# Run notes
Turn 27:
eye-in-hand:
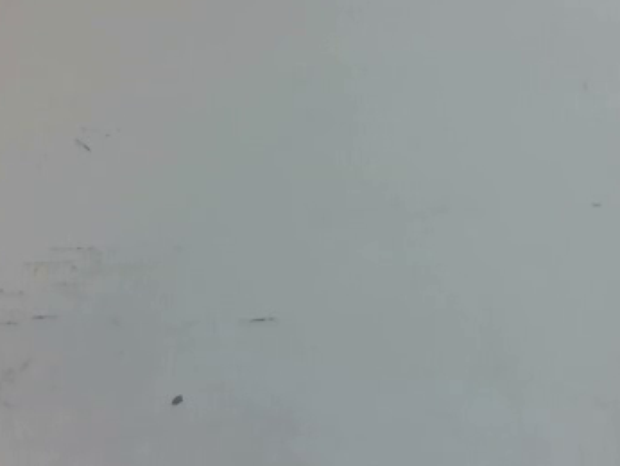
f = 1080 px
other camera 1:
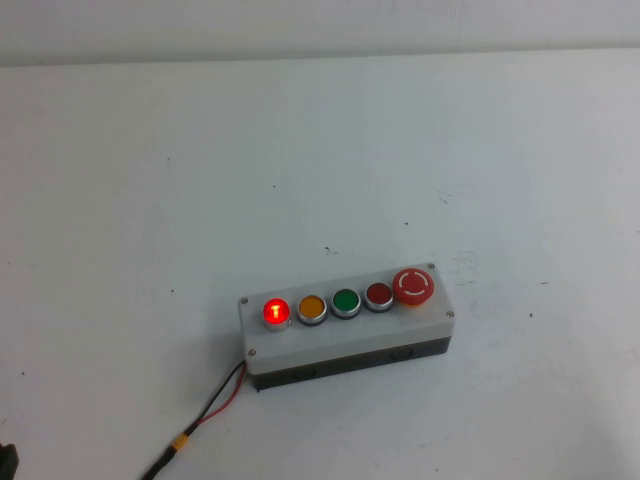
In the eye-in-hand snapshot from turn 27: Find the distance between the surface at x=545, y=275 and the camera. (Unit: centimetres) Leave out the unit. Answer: 38.9
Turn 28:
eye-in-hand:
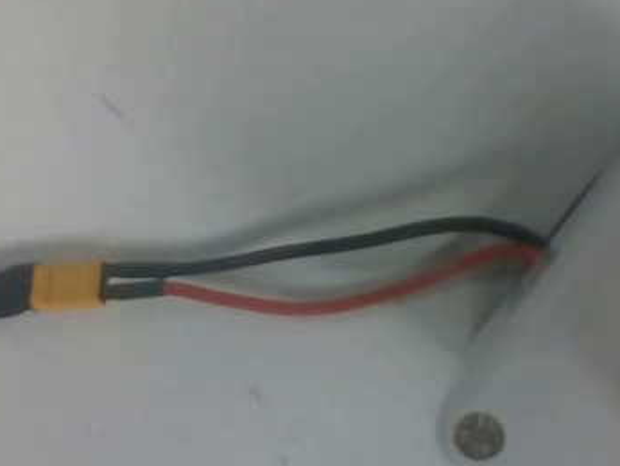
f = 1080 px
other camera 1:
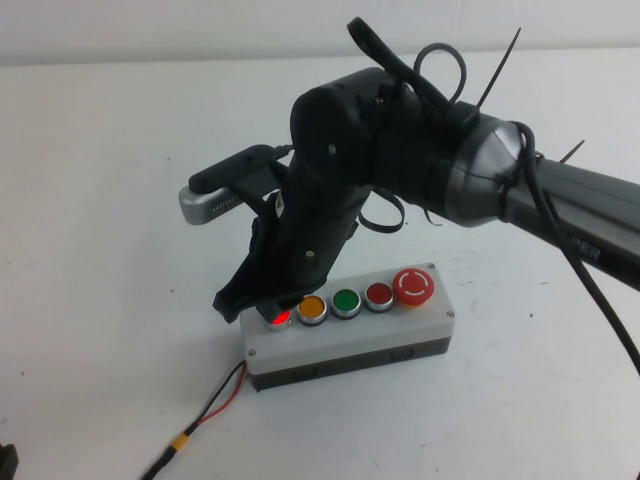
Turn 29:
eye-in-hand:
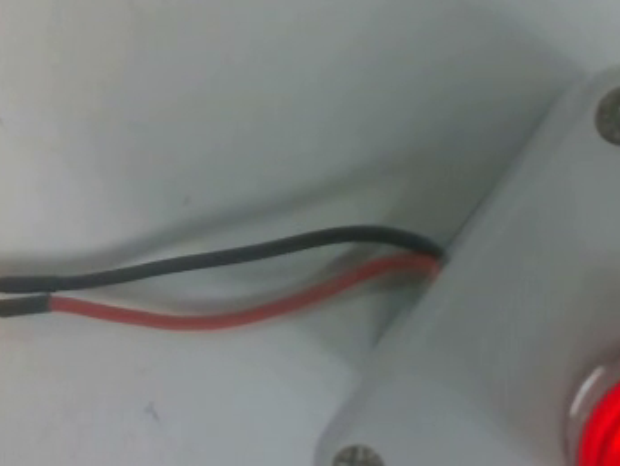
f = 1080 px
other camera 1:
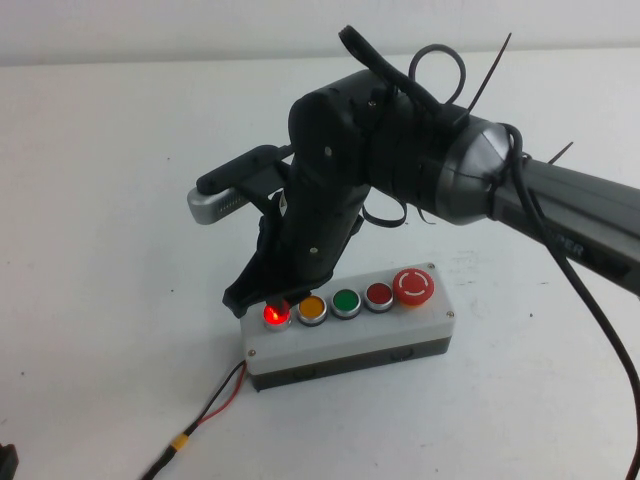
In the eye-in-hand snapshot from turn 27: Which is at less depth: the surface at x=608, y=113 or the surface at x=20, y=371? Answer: surface at x=20, y=371
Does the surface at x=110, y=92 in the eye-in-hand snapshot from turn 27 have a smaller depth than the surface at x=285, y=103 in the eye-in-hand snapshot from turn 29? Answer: no
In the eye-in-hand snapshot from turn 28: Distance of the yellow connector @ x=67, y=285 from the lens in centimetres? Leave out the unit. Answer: 23.1
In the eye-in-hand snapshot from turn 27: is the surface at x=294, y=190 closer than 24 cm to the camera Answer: no
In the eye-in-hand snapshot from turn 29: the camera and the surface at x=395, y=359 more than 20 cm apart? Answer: no
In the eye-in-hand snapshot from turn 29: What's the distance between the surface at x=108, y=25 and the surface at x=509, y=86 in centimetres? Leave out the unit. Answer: 7.8
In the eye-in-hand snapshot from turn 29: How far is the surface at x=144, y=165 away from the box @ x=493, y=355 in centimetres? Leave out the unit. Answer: 9.9
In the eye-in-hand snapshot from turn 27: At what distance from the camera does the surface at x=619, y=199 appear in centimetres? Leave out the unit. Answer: 42.7
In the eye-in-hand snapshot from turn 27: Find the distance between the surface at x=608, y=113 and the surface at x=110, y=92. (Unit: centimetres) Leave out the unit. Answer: 23.7
